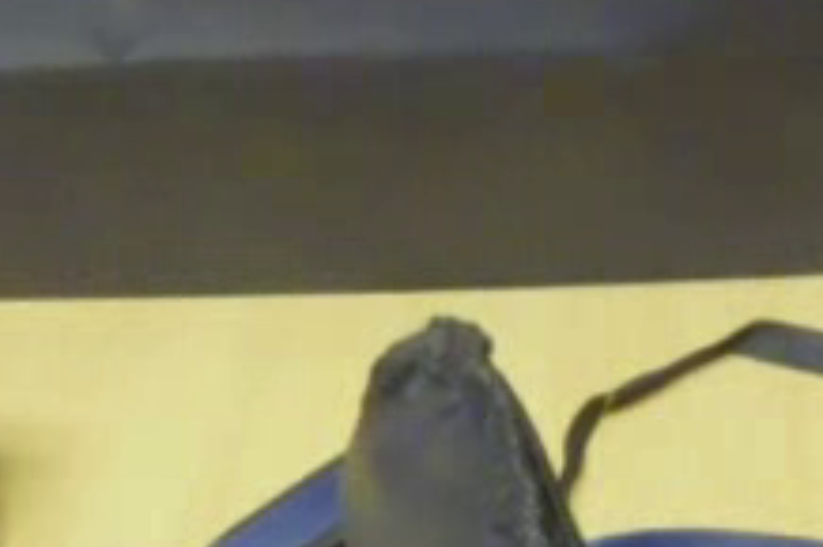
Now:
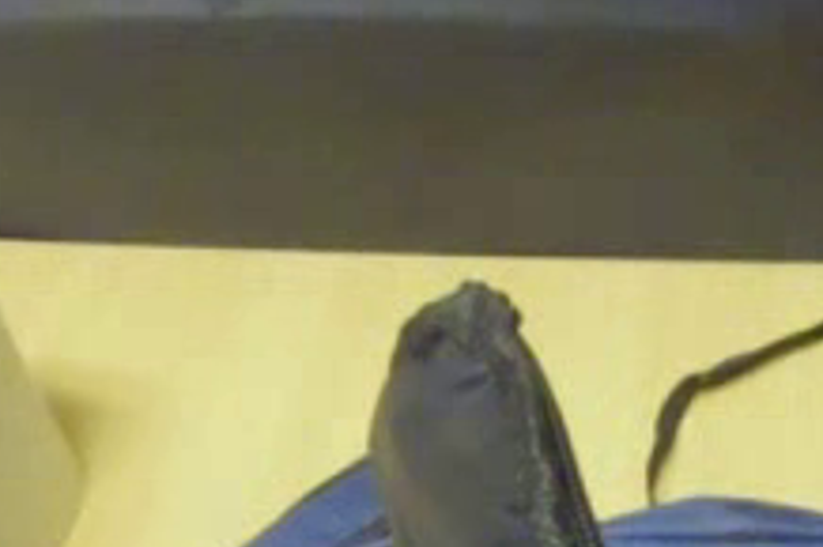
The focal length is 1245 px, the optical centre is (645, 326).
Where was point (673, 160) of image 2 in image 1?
[565, 183]
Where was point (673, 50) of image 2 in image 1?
[557, 73]
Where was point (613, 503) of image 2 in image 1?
hidden
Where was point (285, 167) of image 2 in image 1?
[183, 210]
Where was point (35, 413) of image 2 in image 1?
out of view
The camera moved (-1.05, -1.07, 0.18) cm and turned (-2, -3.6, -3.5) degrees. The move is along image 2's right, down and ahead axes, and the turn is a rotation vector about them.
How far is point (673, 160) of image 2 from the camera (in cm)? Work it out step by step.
Match in image 1: (565, 183)
Lens distortion: too large to triangulate
Depth ≈ 66.5 cm
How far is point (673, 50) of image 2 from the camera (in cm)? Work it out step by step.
Match in image 1: (557, 73)
Lens distortion: too large to triangulate
Depth ≈ 60.7 cm
